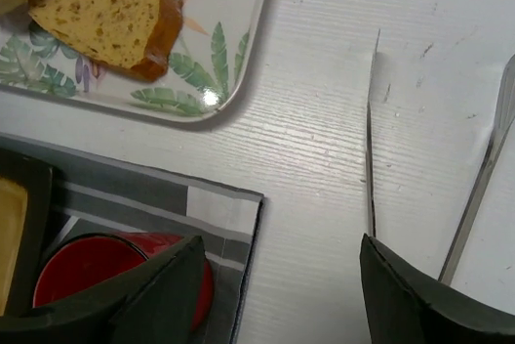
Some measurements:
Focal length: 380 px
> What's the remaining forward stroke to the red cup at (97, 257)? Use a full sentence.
Depth-wise, along the approach, the red cup at (97, 257) lies in front of the fingers by 45 mm.
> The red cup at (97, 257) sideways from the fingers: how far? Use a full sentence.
To be in line with the red cup at (97, 257), the fingertips should slide 124 mm left.
